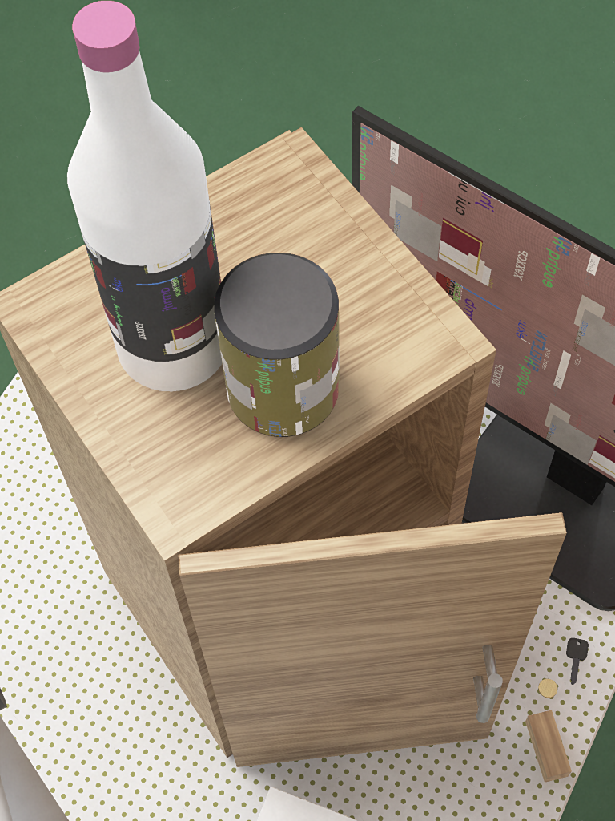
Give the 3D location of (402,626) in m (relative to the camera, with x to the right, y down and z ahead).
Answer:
(0.068, 0.155, 0.981)

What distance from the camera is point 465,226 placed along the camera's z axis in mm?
1146

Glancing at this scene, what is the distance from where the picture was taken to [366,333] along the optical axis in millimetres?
920

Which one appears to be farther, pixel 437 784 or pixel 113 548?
pixel 437 784

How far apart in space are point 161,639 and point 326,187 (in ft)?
1.519

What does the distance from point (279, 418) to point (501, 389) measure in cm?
50.8

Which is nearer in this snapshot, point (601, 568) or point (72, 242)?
point (601, 568)

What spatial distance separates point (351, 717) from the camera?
1.190 meters

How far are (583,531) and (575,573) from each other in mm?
47

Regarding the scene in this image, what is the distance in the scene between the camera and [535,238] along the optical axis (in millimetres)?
1096

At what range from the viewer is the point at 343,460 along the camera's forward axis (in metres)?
1.157

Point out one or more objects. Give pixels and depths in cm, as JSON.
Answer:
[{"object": "coin", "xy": [548, 688], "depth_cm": 133.4}, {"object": "block", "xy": [548, 746], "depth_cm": 128.9}]

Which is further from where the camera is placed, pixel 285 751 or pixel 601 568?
pixel 601 568

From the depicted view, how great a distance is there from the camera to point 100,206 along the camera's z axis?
73.4 cm

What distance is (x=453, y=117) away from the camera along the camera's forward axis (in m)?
2.458

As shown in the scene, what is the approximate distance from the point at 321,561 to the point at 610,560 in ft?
2.021

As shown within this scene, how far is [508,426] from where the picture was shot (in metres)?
1.458

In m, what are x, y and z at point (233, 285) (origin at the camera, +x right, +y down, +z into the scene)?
(-0.044, -0.074, 0.810)
